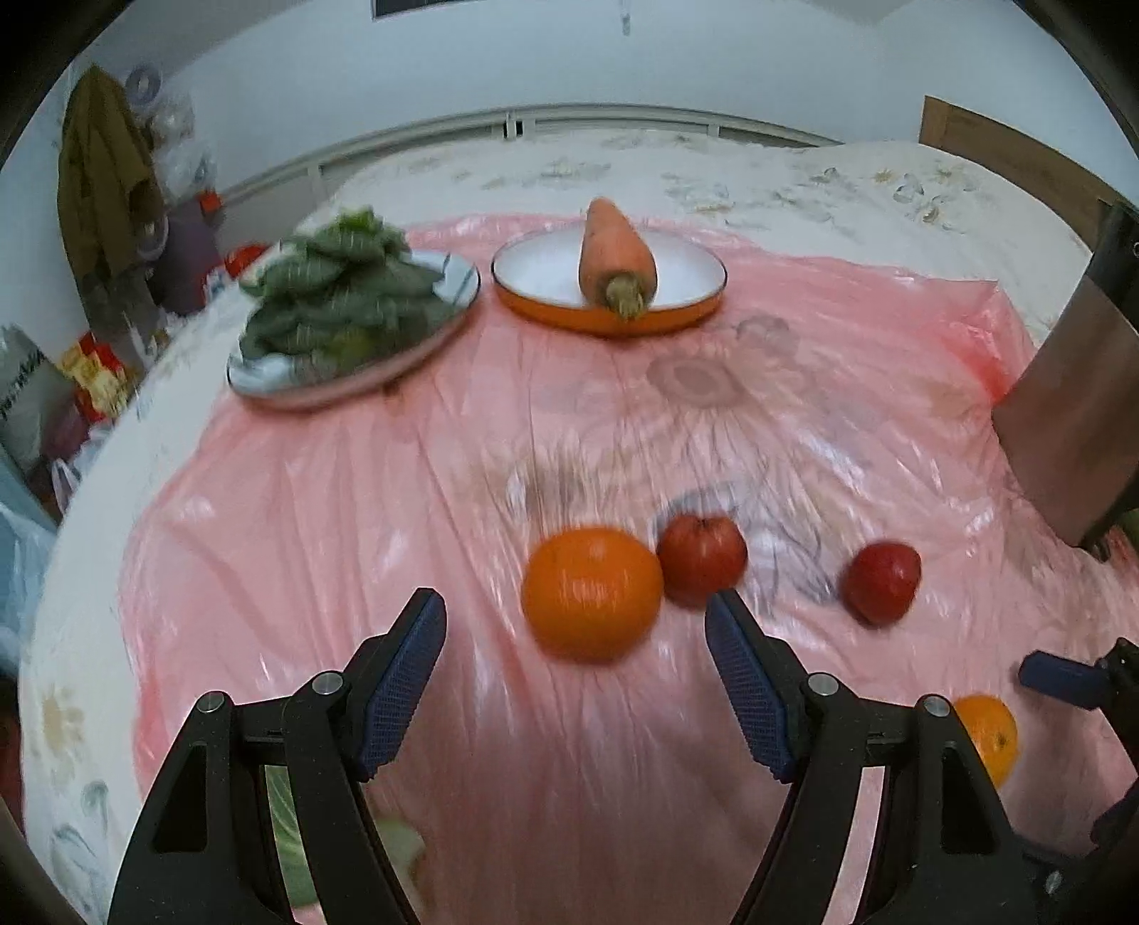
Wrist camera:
**Question:** If the camera image were flipped horizontally, on which side of the carrot would the small red fruit at (x=883, y=576) appear, left or right?
**Answer:** Left.

**Question:** If the two objects were slid sideways until they lined up along the camera's line of sight, which would be blocked from view, the small red fruit at (x=883, y=576) or the carrot?
**Answer:** The carrot.

**Question:** If both were identical tools, which would look larger to this wrist camera, the carrot or the orange at (x=591, y=585)?
**Answer:** The orange.

**Question:** If the small red fruit at (x=883, y=576) were knocked directly away from the orange at (x=591, y=585), would it slide toward the right or left edge of the picture?
**Answer:** Right.

